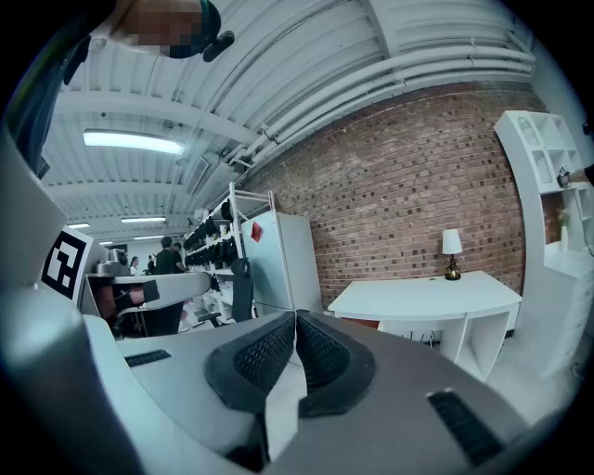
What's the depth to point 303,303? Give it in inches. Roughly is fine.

49in

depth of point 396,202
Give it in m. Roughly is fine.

1.07m

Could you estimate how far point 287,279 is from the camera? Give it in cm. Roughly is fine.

111cm

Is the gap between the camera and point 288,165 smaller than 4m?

yes

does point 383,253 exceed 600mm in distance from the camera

yes

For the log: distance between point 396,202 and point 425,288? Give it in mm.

735mm

